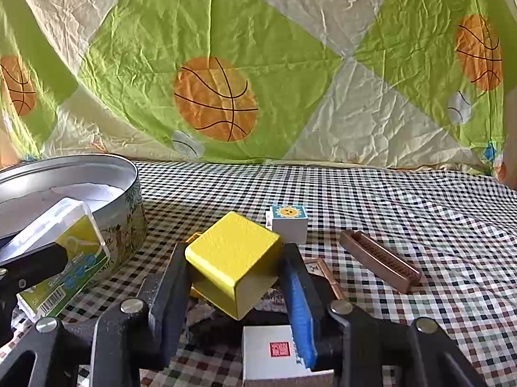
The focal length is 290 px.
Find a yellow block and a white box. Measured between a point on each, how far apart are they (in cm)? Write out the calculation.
Yellow block: at (235, 256), depth: about 9.9 cm
White box: at (274, 372), depth: about 12.7 cm
Offset in the image plane: about 7.8 cm
Depth offset = 12.7 - 9.9 = 2.8 cm
Total distance = sqrt(offset in the image plane^2 + depth offset^2) = sqrt(7.8^2 + 2.8^2) = 8.3 cm
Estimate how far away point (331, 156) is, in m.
0.531
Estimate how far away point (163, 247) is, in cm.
29.5
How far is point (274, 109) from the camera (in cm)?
51.0
